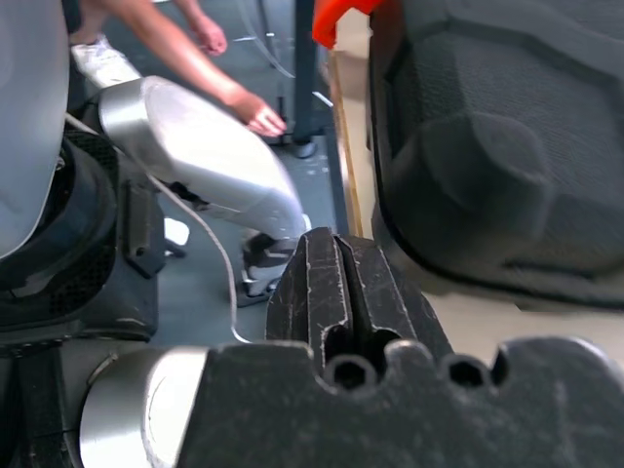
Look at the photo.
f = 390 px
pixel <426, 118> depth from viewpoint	11.5 centimetres
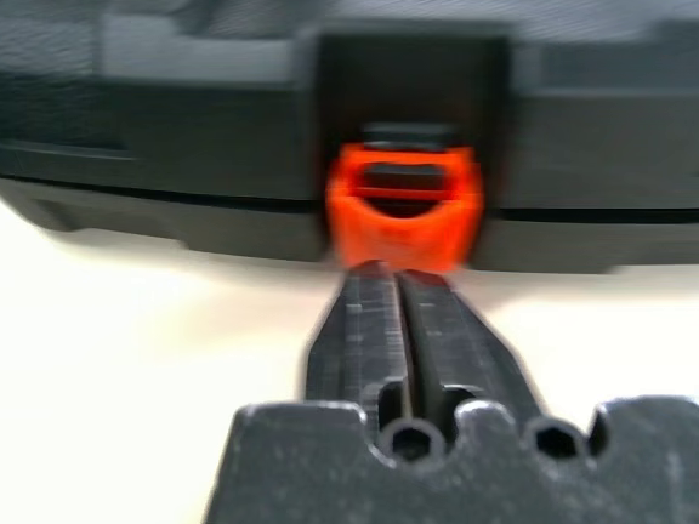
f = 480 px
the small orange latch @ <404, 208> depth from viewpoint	9.5 centimetres
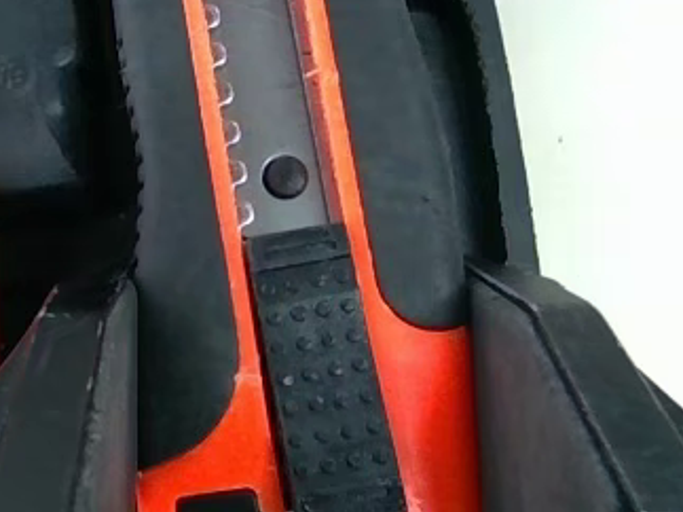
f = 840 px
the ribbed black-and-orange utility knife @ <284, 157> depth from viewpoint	9.7 centimetres
